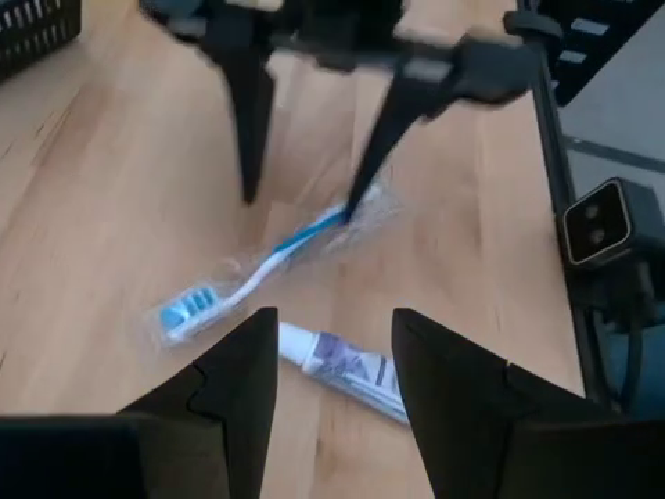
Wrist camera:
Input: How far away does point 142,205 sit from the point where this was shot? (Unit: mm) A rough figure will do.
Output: Roughly 252 mm
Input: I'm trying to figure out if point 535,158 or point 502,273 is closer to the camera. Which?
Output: Point 502,273
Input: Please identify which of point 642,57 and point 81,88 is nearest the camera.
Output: Point 81,88
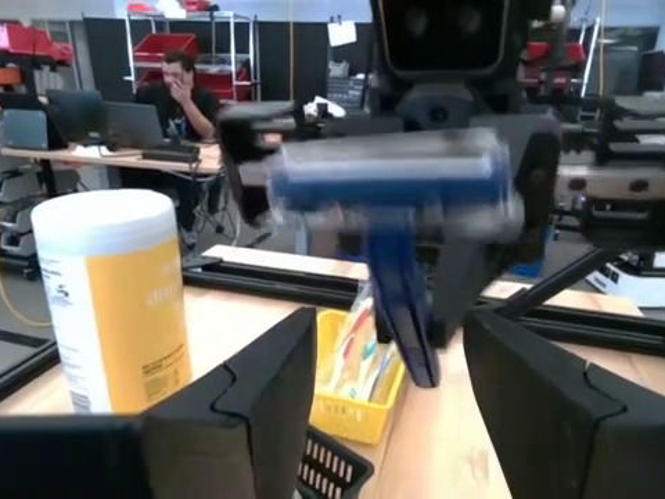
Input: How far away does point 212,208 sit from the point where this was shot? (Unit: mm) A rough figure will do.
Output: Roughly 3296 mm
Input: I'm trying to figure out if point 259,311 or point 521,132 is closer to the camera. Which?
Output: Point 521,132
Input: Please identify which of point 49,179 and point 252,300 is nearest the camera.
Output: Point 252,300
